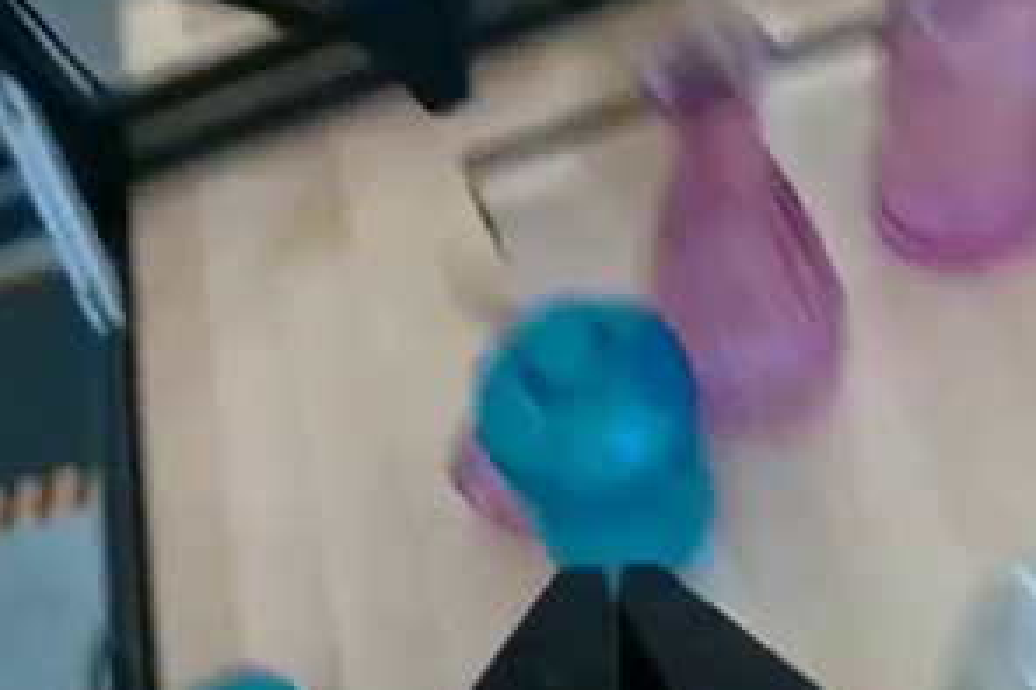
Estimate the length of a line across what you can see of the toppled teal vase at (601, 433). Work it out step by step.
Real size: about 6.4 cm
Edge pixels: (481, 440), (701, 428)
Size in the image = sqrt((701 - 481)^2 + (440 - 428)^2) = 220 px
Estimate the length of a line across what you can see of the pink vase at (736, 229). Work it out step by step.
Real size: about 5.0 cm
Edge pixels: (655, 254), (803, 210)
Size in the image = sqrt((803 - 655)^2 + (254 - 210)^2) = 154 px
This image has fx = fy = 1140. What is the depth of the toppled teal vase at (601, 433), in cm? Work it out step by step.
Distance from the camera = focal length * real size / size in the image = 1140 * 6.4 / 220 = 33.2 cm
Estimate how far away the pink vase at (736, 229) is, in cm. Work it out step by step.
Distance from the camera = focal length * real size / size in the image = 1140 * 5.0 / 154 = 37.0 cm
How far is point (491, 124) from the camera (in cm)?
68.6
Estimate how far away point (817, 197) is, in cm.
42.7
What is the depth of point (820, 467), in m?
0.38
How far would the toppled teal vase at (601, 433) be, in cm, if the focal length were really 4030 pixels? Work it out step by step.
Distance from the camera = focal length * real size / size in the image = 4030 * 6.4 / 220 = 117.2 cm
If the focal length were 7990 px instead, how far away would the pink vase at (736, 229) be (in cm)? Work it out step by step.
Distance from the camera = focal length * real size / size in the image = 7990 * 5.0 / 154 = 259.4 cm
